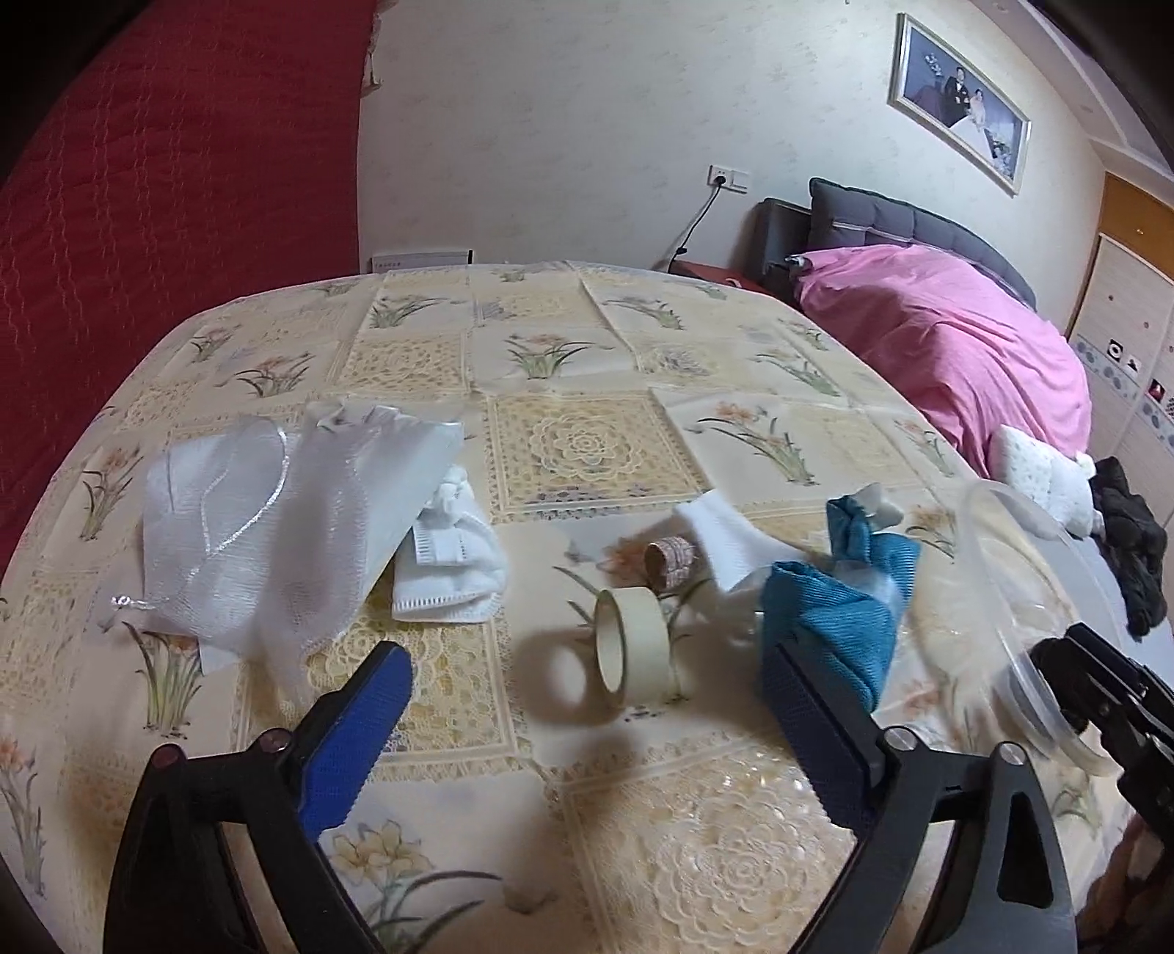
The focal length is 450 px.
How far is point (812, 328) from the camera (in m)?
0.466
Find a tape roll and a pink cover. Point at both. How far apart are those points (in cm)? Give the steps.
Tape roll: at (633, 657), depth ~ 11.9 cm
Pink cover: at (960, 385), depth ~ 76.0 cm
Difference across the image ~ 91.5 cm
Depth difference = 76.0 - 11.9 = 64.1 cm
Distance = sqrt(difference across the image**2 + depth difference**2) = sqrt(91.5**2 + 64.1**2) = 111.7 cm
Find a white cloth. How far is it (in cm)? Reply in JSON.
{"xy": [450, 564], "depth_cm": 14.1}
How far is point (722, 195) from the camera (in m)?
1.358
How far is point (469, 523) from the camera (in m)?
0.154
